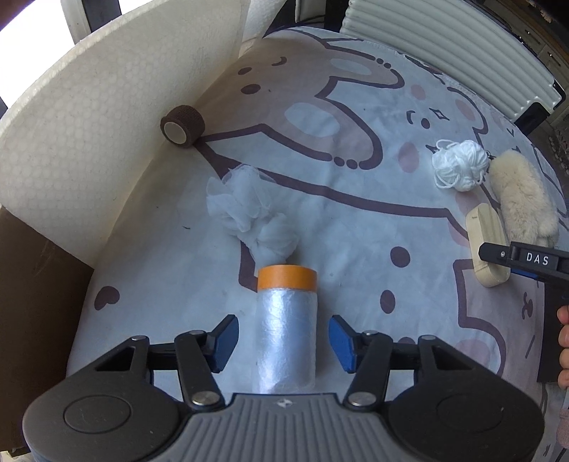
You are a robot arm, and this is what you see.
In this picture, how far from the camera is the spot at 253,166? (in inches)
Depth: 9.8 inches.
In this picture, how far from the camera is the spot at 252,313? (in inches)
Depth: 8.1 inches.
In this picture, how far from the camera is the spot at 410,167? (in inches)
Depth: 10.5 inches.
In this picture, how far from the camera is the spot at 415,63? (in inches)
Depth: 13.7 inches.
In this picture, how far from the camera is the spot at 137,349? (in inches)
Depth: 3.2 inches.
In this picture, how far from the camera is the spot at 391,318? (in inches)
Depth: 8.4 inches.
